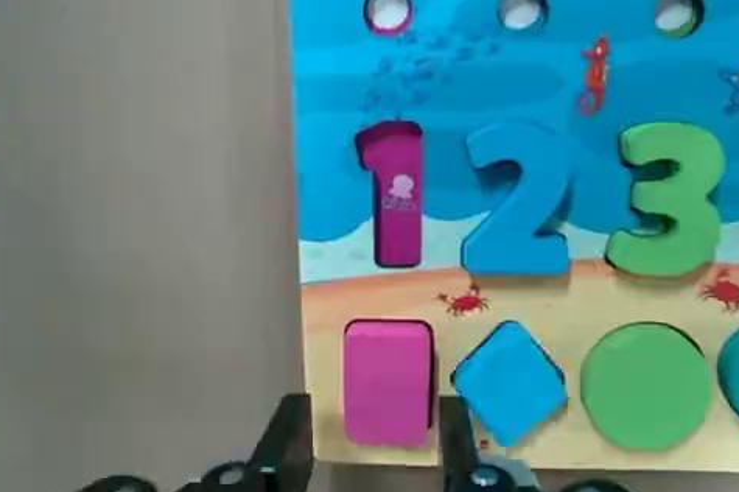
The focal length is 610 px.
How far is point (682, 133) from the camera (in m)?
0.147
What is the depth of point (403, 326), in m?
0.162
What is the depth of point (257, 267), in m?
0.170
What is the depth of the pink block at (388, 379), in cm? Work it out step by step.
Real size ≈ 3.5 cm
Edge pixels: (388, 321), (388, 444)
Apparent size = 444 − 321 = 123 px
Distance = focal length × real size ÷ apparent size = 610 × 3.5 ÷ 123 = 17.4 cm
